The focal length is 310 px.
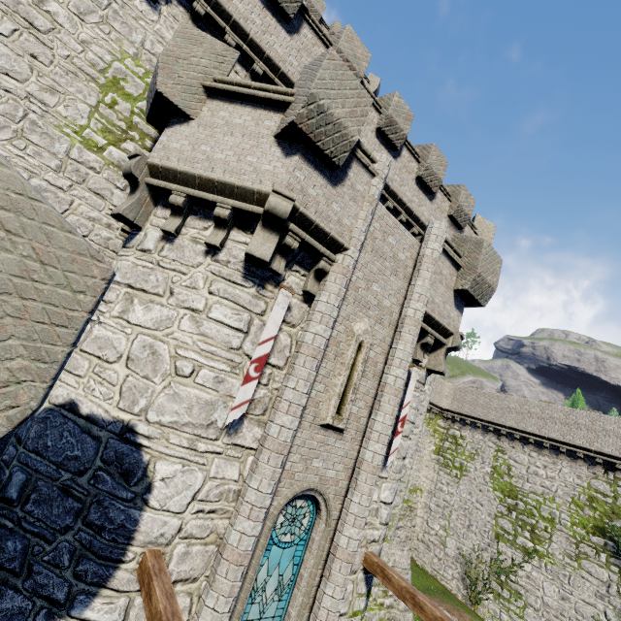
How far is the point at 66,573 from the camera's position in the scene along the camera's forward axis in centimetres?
492

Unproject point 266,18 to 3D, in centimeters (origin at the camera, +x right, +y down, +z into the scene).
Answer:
(-139, -917, 977)

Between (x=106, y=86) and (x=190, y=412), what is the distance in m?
8.11

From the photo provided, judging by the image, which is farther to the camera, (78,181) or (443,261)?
(443,261)

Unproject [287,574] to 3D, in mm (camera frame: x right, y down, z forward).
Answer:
(-515, 5968, 7008)

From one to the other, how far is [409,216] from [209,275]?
11.1 m

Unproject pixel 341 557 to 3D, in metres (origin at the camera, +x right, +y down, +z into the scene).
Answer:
(0.70, 5.67, 7.12)

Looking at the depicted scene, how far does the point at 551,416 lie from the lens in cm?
2408

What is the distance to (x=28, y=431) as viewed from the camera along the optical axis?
5.69 metres

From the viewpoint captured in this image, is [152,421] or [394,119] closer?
[152,421]

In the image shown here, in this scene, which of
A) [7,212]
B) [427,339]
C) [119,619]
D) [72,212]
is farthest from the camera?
[427,339]

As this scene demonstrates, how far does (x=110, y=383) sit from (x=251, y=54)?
400 inches

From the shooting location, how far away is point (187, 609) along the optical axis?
18.2 ft

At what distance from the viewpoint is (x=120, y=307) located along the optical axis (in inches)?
245

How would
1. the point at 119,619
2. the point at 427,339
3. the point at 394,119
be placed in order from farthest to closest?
1. the point at 394,119
2. the point at 427,339
3. the point at 119,619

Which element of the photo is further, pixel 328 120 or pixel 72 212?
pixel 72 212

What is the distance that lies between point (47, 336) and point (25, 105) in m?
7.71

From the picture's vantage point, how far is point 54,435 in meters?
5.59

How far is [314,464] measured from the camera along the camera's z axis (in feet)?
23.5

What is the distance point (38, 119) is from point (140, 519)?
8.51 metres

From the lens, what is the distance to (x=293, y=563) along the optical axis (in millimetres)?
7098

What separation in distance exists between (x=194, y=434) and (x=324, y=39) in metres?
13.3

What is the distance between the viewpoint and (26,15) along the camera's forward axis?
6.75 metres
